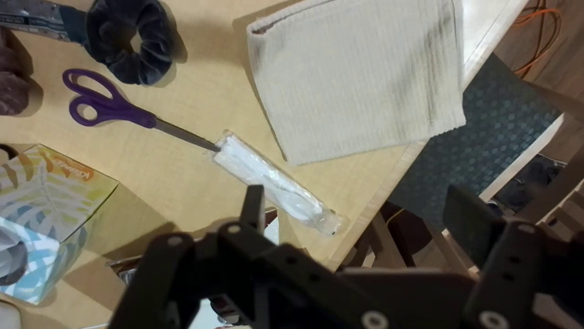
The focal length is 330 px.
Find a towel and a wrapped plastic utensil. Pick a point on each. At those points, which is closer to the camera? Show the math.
Towel: pixel (360, 82), depth: about 38.9 cm
Wrapped plastic utensil: pixel (274, 180), depth: about 45.0 cm
Compare the depths: 38.9 < 45.0
Closer to the camera: towel
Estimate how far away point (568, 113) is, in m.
0.763
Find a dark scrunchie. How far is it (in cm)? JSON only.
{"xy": [130, 38], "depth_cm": 38.1}
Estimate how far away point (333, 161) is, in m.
0.447
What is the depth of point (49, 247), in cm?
35.5
